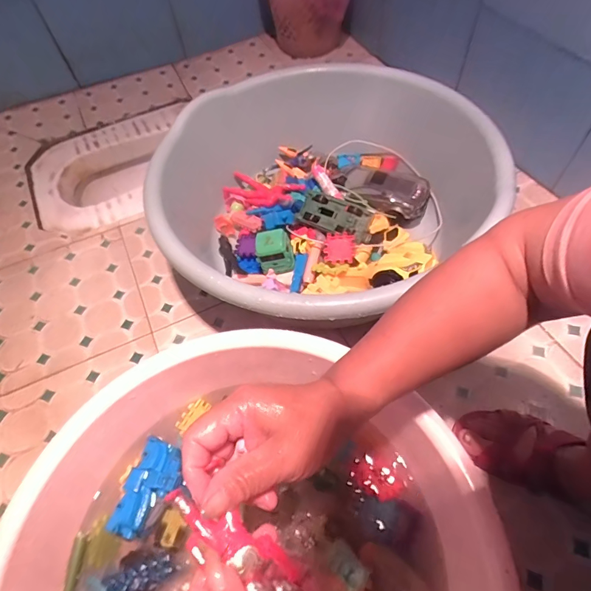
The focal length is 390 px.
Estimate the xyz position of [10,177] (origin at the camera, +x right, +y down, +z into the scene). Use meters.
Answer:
(-0.721, -0.297, 0.978)

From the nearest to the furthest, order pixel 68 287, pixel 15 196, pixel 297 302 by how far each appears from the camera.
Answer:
1. pixel 297 302
2. pixel 68 287
3. pixel 15 196

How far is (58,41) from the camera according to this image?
1092mm

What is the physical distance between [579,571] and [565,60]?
0.826 metres

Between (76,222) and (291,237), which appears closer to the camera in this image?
(291,237)

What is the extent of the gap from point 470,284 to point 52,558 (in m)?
0.508

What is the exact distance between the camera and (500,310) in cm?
28.8

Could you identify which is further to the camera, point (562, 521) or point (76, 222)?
point (76, 222)

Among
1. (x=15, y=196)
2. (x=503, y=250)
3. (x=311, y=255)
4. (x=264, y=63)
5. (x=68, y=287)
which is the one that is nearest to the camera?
(x=503, y=250)

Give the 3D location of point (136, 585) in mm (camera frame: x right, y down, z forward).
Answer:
(-178, 325, 434)

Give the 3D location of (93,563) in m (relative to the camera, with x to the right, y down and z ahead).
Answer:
(-0.234, 0.311, 0.449)

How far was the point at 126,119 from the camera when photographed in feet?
3.664

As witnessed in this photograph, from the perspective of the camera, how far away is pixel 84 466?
465mm

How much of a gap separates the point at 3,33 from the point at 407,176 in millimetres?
1122

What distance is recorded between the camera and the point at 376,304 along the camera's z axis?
47.9 cm

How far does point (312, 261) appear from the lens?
692 mm

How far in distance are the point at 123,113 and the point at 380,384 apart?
118.0 centimetres

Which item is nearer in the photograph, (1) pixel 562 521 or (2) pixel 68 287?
(1) pixel 562 521

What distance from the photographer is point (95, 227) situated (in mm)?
880

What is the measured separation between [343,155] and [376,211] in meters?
0.213

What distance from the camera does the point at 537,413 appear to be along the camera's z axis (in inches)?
22.74

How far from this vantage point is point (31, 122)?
1.115 meters

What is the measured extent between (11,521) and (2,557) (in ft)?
0.104
